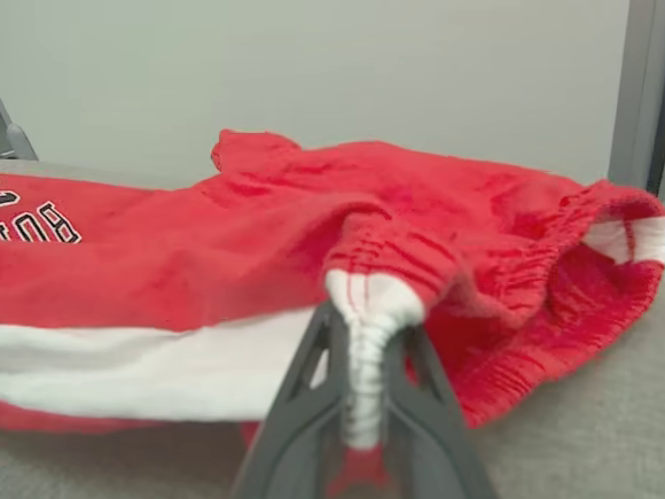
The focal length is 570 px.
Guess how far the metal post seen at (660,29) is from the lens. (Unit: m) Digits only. 0.436
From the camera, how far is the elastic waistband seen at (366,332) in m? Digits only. 0.087
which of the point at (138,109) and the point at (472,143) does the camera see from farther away point at (138,109)
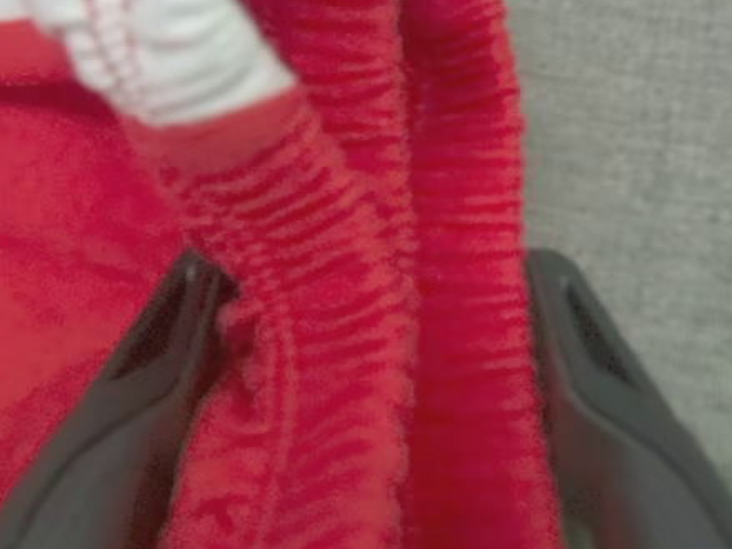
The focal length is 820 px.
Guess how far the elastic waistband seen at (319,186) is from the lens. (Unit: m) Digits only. 0.076
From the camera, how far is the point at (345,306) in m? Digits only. 0.080
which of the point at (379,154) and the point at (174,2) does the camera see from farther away point at (379,154)
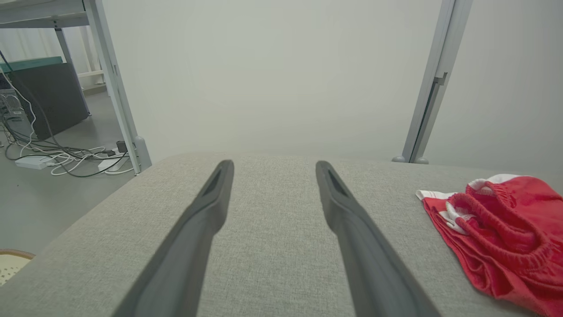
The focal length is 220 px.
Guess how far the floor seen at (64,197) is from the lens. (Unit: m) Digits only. 0.936
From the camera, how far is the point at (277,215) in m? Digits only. 0.278
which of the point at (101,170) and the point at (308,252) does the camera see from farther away point at (101,170)
